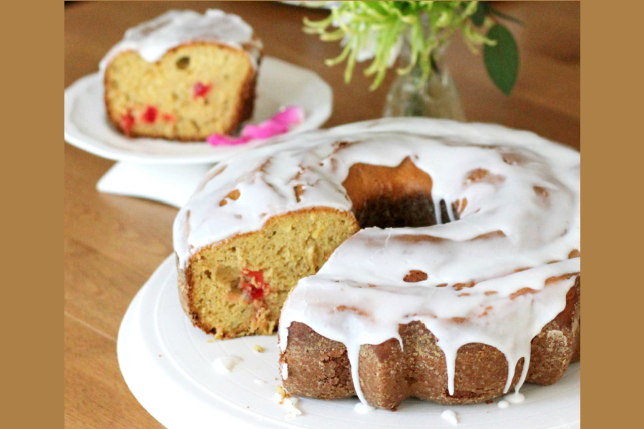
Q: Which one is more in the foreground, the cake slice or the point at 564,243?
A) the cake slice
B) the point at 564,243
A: B)
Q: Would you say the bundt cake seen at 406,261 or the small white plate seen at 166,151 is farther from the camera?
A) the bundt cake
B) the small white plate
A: B)
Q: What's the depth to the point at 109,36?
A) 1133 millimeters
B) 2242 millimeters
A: A)
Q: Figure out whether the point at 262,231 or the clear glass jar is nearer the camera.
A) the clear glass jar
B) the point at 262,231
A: B)
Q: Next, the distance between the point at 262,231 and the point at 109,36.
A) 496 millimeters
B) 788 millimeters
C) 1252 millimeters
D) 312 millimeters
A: A)
